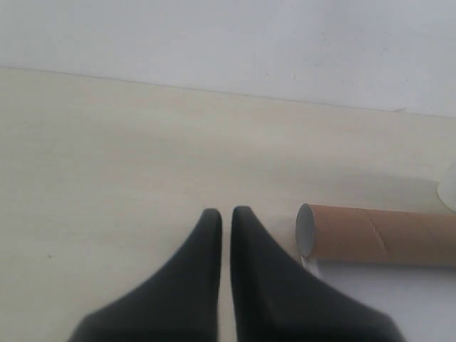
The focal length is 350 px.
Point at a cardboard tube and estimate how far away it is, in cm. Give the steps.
Position in the image: (331, 233)
Opposite edges: (374, 262), (378, 210)
Apparent span = √((378 − 374)² + (262 − 210)²) = 52 px
Actual span ≈ 4.9 cm
Depth = focal length × actual span / apparent span = 350 × 4.9 / 52 = 33.0 cm
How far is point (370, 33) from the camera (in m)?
0.596
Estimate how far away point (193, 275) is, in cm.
7.4
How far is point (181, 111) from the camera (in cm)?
59.3
